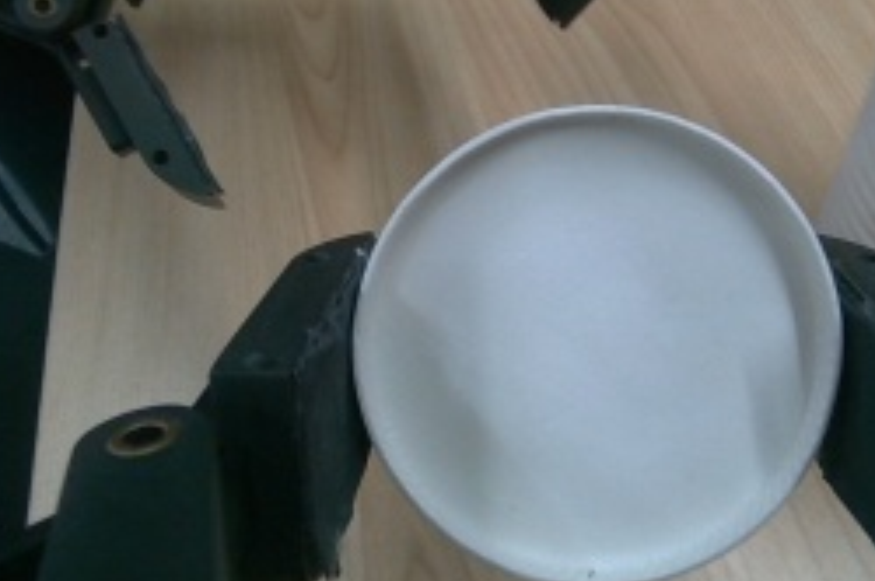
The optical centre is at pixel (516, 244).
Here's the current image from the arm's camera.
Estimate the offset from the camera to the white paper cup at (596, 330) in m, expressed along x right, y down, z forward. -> [0.009, 0.010, 0.086]
